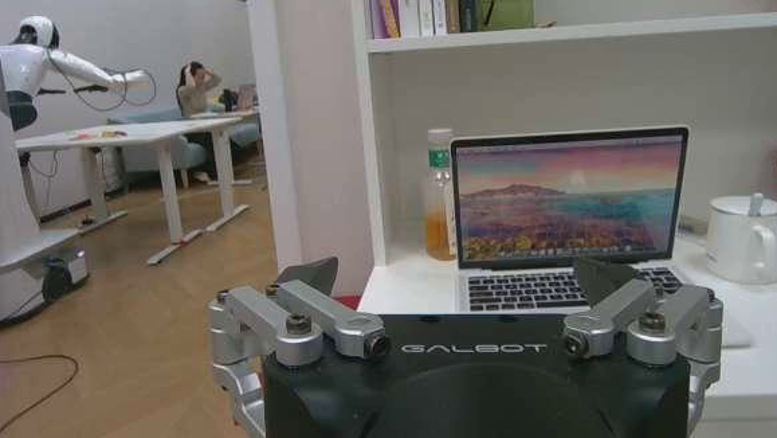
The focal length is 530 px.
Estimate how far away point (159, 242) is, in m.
3.296
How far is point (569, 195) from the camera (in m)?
0.693
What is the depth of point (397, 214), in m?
1.001
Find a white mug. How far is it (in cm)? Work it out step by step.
Position in the image: (744, 238)
Opposite edges: (746, 196), (746, 284)
Size in the image = 284 − 196 = 88 px
True size ≈ 11.6 cm
Depth = focal length × true size ÷ size in the image = 530 × 11.6 ÷ 88 = 69.9 cm
